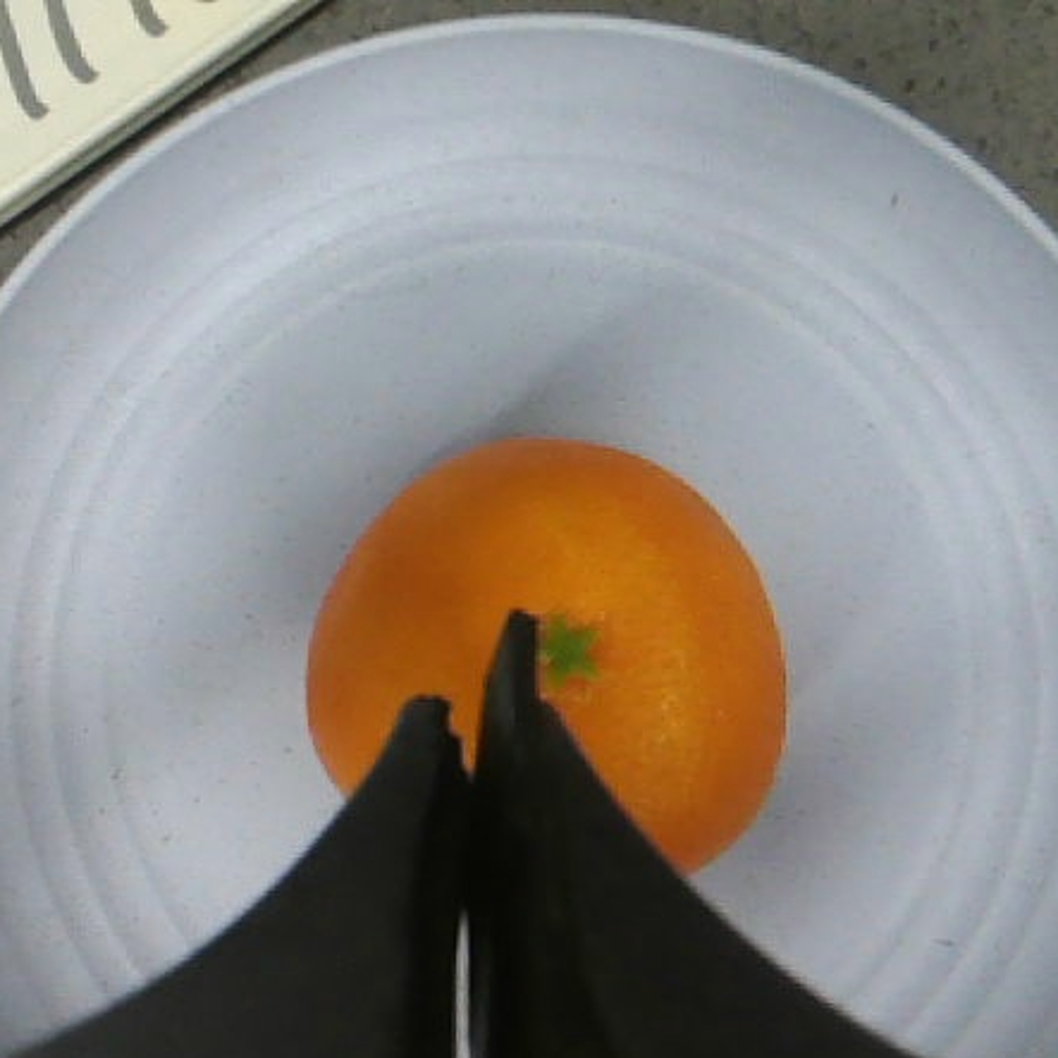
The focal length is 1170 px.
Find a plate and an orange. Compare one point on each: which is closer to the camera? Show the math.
Plate: at (667, 244), depth ~ 23.0 cm
Orange: at (581, 536), depth ~ 16.9 cm
Compare the depths: 16.9 < 23.0
Closer: orange
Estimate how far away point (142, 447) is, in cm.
22.5
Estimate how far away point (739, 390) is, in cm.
22.9
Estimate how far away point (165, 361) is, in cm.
22.4
